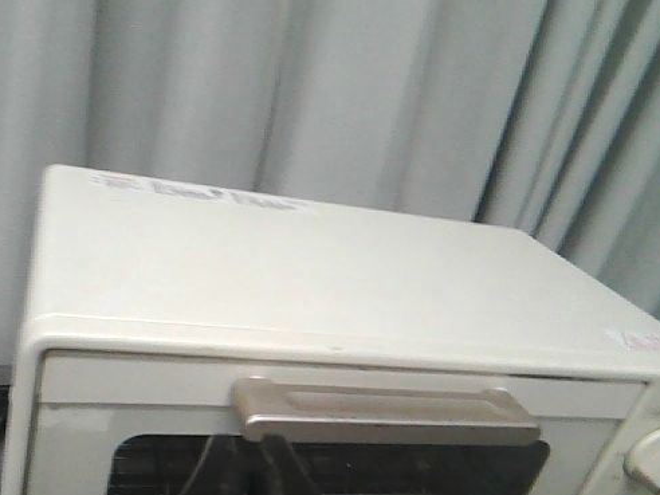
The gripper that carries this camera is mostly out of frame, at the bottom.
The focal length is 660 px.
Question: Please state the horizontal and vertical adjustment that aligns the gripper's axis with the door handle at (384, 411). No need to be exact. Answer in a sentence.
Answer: Move 6cm to the right and 7cm down.

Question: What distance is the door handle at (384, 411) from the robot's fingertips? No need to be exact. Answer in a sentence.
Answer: It's 16cm.

